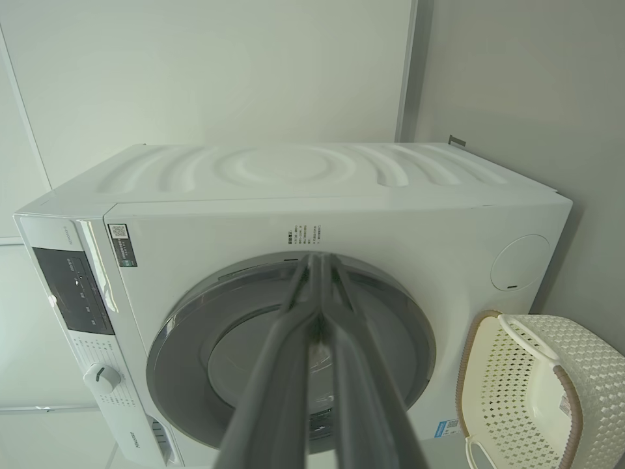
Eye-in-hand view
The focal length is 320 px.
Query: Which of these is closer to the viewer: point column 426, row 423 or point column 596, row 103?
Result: point column 596, row 103
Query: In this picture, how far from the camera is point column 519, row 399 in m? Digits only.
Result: 0.571
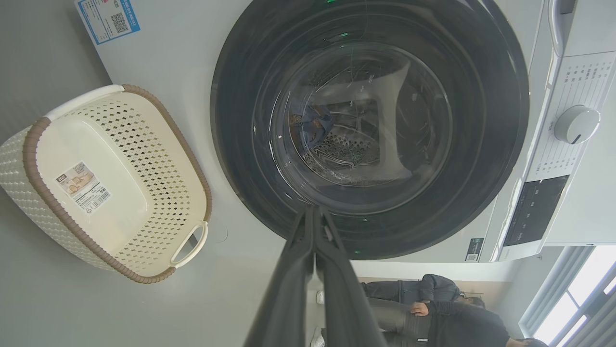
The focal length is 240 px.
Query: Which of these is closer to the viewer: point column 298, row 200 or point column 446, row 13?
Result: point column 446, row 13
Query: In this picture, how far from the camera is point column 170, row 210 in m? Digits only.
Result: 0.405
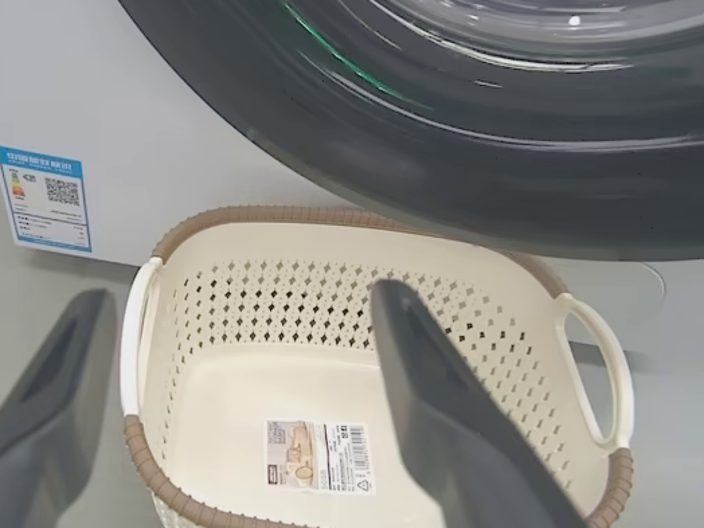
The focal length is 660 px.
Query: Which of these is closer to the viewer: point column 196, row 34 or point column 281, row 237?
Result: point column 196, row 34
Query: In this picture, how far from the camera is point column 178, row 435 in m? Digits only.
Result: 0.465
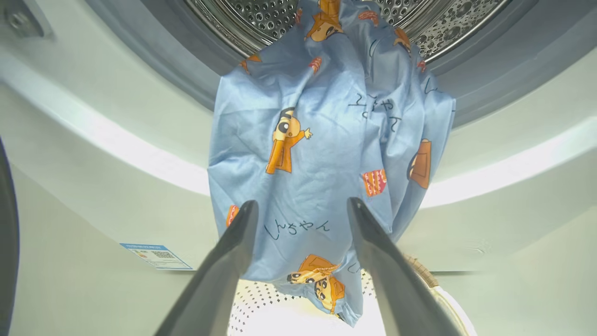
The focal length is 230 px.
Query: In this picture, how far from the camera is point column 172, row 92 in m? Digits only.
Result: 0.182
